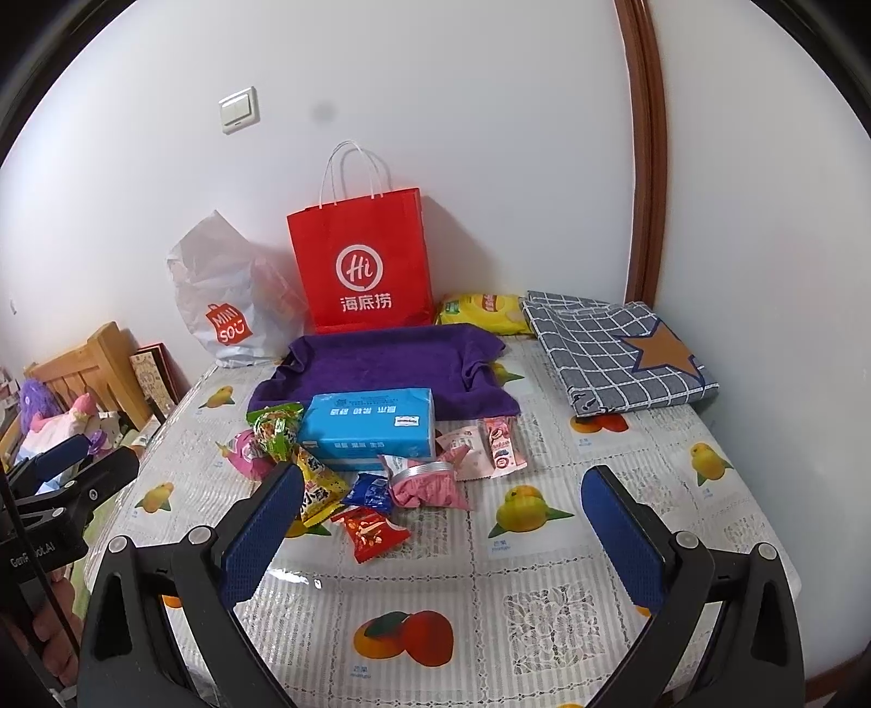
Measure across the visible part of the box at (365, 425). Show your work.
Actual size ≈ 9.4 cm
Endpoints: (363, 392), (368, 470)
Size in pixels = √((368 - 363)² + (470 - 392)²) = 78 px
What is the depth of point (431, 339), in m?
0.598
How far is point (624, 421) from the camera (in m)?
0.398
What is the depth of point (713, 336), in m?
0.425
